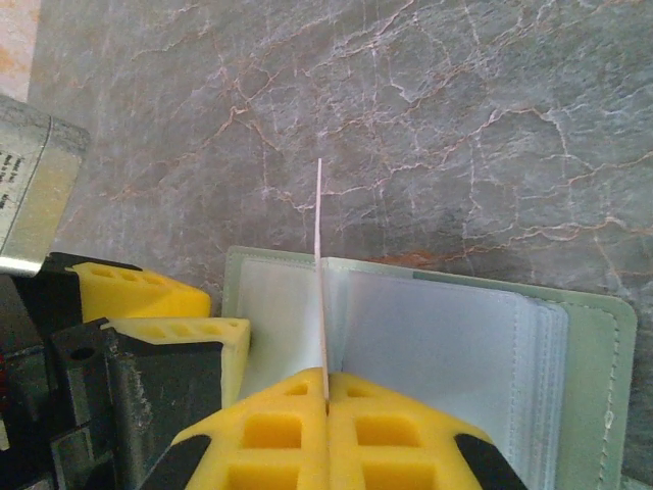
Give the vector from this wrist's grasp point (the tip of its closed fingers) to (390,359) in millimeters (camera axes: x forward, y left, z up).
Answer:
(32, -18, -2)

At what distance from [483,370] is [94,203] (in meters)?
0.32

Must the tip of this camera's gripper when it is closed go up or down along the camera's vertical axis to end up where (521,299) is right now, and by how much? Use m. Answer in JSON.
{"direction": "up", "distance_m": 0.020}

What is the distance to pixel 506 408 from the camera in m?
0.10

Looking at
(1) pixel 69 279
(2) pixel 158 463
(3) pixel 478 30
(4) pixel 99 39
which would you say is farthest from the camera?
(4) pixel 99 39

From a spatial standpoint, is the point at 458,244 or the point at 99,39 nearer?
the point at 458,244

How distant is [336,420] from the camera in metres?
0.07

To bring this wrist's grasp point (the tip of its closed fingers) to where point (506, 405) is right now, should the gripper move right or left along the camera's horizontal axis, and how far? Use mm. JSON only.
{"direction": "right", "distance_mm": 46}

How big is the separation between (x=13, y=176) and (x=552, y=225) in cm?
14.0

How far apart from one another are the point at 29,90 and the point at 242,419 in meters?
0.59

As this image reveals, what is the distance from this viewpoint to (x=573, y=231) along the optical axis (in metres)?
0.10

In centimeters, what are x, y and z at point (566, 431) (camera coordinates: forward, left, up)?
(10.2, -6.1, -4.9)

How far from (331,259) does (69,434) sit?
98mm

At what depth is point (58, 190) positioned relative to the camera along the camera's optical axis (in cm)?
10.4

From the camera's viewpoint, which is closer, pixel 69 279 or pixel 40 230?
pixel 40 230

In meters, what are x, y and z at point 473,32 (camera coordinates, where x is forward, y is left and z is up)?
(0.127, -0.046, 0.067)

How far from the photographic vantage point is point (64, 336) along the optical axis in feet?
0.38

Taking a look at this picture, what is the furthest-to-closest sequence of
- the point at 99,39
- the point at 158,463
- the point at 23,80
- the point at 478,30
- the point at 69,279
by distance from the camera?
the point at 23,80 > the point at 99,39 > the point at 69,279 > the point at 478,30 > the point at 158,463

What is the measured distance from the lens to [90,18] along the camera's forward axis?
36.3cm

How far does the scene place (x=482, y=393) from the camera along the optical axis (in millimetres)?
107

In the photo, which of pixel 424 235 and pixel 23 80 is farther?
pixel 23 80

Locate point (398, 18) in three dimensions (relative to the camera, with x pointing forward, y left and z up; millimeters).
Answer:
(146, -25, 82)

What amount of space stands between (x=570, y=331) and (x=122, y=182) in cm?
29.0

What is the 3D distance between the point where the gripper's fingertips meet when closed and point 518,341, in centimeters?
5.1

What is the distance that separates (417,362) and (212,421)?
0.07 m

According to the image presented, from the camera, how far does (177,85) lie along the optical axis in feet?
0.81

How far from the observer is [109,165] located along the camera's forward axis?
1.002ft
